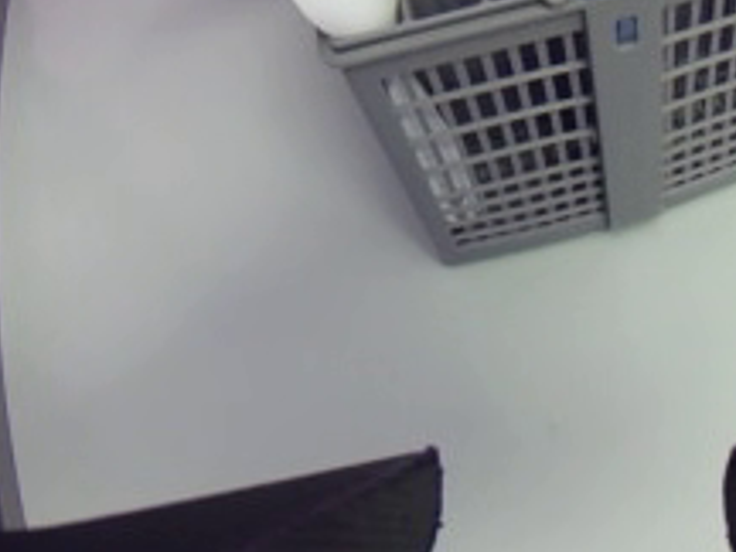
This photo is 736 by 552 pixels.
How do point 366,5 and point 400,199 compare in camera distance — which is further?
point 400,199

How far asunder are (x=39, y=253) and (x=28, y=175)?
5.8 centimetres

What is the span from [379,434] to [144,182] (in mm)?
180

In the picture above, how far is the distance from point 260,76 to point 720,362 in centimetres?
25.3

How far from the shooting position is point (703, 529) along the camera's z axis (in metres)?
0.215

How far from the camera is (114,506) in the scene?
0.292 meters

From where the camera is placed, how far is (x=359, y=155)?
328mm

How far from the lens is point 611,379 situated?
0.812 ft

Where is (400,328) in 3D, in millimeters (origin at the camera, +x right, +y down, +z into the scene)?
(12, 19, 284)

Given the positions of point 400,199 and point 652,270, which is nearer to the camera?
point 652,270

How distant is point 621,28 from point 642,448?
133mm

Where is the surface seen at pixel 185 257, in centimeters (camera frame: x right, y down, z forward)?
(-8.1, -0.8, 33.5)

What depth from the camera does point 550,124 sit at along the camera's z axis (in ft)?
0.728

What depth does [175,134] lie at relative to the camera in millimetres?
374

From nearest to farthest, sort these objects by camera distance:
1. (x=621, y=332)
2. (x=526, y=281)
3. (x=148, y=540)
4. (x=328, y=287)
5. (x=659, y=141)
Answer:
1. (x=148, y=540)
2. (x=659, y=141)
3. (x=621, y=332)
4. (x=526, y=281)
5. (x=328, y=287)

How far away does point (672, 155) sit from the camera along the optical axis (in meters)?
0.240

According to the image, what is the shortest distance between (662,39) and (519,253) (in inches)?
4.45

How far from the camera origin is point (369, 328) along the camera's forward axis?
288 millimetres

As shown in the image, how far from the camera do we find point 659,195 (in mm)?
251

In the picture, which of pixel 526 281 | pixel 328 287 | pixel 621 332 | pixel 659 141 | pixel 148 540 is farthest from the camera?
pixel 328 287

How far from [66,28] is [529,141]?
0.365 meters

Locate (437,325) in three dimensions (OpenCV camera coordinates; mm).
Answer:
(25, 18, 279)

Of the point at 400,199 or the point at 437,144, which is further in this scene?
the point at 400,199
